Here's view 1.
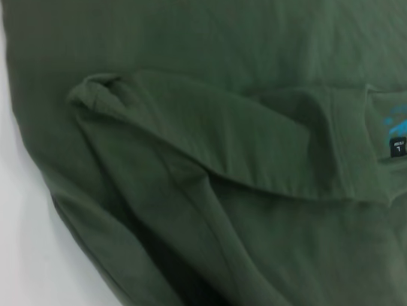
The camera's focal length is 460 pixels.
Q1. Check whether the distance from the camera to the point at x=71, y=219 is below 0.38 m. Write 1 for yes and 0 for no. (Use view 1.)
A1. 1

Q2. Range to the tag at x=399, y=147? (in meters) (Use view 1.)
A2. Approx. 0.359 m.

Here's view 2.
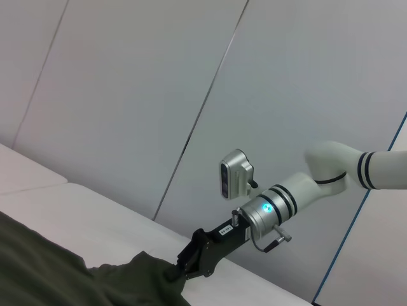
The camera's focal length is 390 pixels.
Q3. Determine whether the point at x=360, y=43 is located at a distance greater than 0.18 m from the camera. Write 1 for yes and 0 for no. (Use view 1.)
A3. 1

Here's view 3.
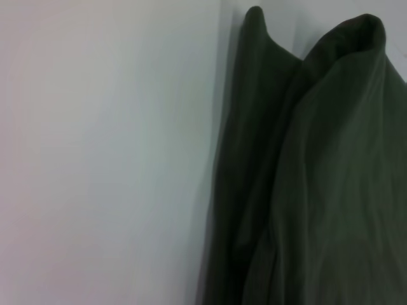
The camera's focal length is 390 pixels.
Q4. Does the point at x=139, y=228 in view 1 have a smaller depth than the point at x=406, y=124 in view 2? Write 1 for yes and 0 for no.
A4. 1

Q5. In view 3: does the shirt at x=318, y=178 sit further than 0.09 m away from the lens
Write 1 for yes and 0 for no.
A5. 1

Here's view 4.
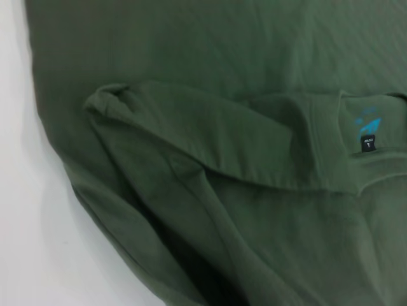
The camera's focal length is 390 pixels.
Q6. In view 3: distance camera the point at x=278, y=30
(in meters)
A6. Approx. 0.269 m.

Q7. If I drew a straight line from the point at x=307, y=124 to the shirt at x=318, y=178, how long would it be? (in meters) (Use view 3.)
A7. Approx. 0.031 m.

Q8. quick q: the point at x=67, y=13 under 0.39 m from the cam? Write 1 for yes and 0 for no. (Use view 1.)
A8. 1

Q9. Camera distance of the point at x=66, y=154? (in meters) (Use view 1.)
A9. Approx. 0.227 m.

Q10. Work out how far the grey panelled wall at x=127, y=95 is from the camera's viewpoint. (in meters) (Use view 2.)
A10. Approx. 0.852 m.

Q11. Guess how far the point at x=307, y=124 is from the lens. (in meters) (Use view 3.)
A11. Approx. 0.222 m.

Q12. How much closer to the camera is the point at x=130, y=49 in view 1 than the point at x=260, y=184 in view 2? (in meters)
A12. 0.527 m.

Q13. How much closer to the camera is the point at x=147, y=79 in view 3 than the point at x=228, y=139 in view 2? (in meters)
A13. 0.620 m.

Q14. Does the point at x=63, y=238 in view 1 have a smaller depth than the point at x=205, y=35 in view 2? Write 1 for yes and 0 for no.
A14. 1

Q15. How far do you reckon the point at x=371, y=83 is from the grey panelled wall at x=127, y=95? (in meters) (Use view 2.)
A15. Approx. 0.498 m.

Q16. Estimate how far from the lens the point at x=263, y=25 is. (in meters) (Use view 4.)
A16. Approx. 0.345 m.

